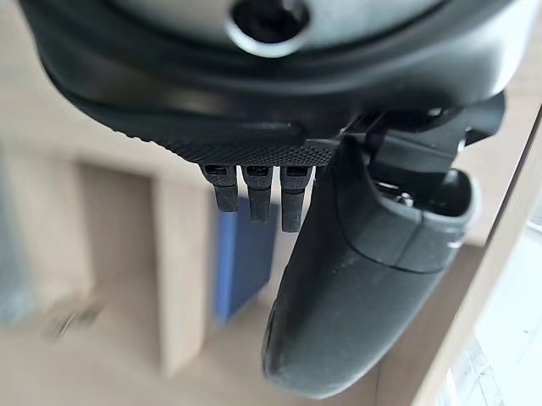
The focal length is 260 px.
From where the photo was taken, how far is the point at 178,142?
2.74 inches

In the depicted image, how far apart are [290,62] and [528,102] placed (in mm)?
214

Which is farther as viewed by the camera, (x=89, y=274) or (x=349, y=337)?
(x=89, y=274)

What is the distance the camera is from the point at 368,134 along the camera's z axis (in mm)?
57

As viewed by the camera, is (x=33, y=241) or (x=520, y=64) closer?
(x=520, y=64)

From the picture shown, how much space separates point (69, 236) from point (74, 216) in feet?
0.156

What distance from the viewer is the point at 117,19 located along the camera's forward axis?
41 mm

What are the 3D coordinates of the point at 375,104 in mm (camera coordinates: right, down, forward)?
(18, -21, 50)

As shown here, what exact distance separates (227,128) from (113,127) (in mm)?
28

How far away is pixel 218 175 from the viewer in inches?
5.61

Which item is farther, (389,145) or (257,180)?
(257,180)

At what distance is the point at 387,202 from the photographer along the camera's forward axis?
4.9cm

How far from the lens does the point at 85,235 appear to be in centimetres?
63.3

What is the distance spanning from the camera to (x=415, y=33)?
0.039 metres

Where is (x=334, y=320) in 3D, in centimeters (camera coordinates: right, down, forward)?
(1.3, 2.7, 6.3)

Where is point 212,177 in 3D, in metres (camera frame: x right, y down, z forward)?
(-0.039, -0.020, 0.145)

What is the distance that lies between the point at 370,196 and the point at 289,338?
0.046 metres

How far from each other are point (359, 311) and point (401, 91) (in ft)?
0.156

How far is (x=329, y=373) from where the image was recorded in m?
0.073

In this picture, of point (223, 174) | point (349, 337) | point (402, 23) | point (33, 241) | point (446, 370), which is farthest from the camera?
point (33, 241)

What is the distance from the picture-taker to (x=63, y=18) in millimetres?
42

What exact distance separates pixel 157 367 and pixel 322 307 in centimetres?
51.9

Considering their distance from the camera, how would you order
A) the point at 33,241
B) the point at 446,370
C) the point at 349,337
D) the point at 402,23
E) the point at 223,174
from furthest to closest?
the point at 33,241, the point at 446,370, the point at 223,174, the point at 349,337, the point at 402,23
